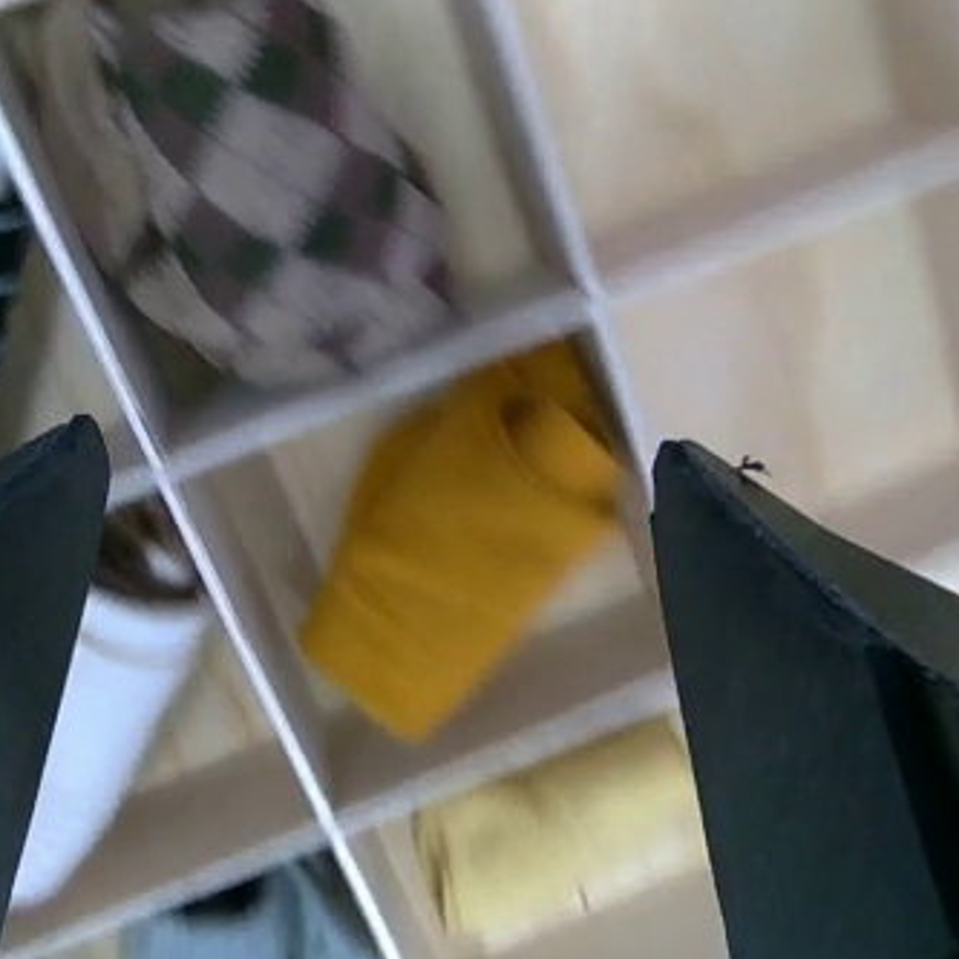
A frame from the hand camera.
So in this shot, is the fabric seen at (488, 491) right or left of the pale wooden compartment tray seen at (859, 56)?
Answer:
left
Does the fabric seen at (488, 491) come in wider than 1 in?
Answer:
yes
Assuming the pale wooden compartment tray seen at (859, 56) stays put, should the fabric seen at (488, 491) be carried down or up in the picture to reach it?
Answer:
up
